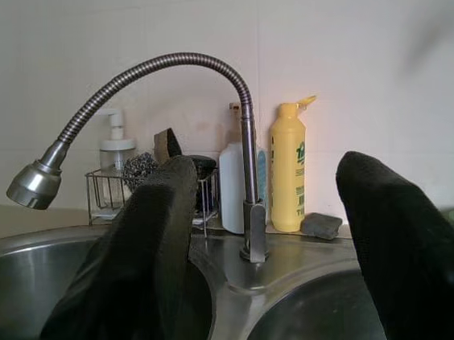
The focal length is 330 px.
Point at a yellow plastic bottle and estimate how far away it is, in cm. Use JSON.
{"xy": [287, 130], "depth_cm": 45.5}
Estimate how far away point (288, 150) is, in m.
0.45
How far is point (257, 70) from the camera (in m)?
0.50
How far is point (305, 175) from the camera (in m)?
0.49
